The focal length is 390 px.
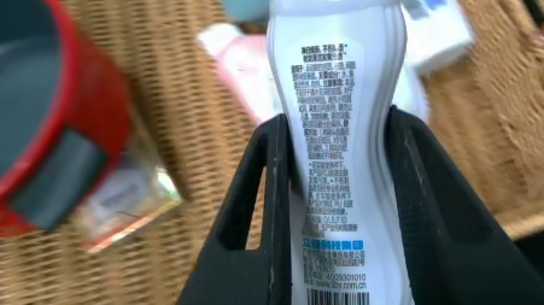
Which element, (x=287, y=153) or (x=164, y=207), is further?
(x=164, y=207)

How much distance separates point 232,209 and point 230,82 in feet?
0.588

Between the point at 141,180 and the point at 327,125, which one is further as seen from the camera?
the point at 141,180

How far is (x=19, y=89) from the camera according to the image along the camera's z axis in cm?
26.6

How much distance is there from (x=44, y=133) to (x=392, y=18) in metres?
0.157

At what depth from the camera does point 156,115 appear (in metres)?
0.280

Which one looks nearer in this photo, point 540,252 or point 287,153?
point 287,153

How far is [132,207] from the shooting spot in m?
0.246

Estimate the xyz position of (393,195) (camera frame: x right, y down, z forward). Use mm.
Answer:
(36, 13, 112)

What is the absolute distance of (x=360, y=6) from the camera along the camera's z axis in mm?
103

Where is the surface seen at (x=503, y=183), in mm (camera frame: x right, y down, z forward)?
(158, 22, 253)

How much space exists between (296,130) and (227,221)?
3.6 centimetres

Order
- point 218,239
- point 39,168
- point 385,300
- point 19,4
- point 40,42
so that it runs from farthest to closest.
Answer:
point 40,42 → point 19,4 → point 39,168 → point 385,300 → point 218,239

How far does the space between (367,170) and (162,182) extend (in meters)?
0.170

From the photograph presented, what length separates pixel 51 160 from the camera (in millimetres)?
187

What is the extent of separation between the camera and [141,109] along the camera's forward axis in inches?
11.10

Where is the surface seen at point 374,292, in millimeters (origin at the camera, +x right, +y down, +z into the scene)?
(29, 39, 108)

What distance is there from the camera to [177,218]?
0.857 ft

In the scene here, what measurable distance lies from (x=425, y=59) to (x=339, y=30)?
174 millimetres

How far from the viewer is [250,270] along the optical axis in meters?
0.077

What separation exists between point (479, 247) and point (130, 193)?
8.51 inches

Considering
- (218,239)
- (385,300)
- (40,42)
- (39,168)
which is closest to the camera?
(218,239)

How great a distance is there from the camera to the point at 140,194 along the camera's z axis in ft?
0.813
